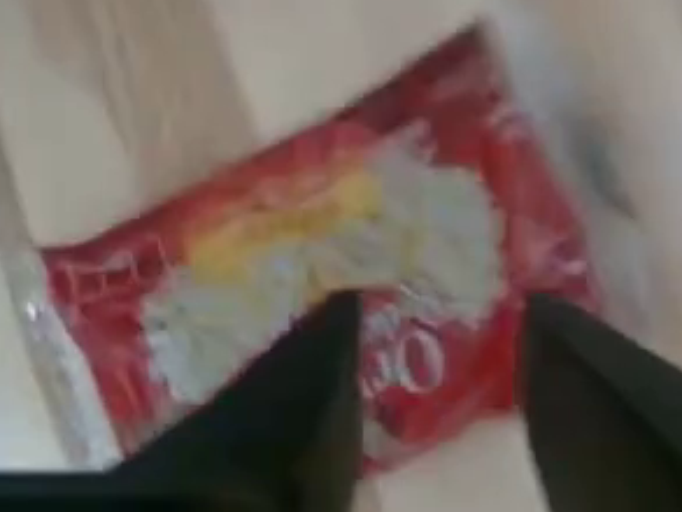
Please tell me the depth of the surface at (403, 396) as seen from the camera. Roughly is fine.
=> 21 centimeters.
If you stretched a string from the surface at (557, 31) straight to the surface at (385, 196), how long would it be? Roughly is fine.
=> 7 centimeters.
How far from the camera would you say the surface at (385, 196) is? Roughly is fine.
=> 21 centimeters.
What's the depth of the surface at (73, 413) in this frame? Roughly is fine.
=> 25 centimeters.
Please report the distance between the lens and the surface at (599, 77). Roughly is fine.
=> 21 centimeters.
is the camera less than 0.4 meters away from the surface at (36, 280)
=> Yes.
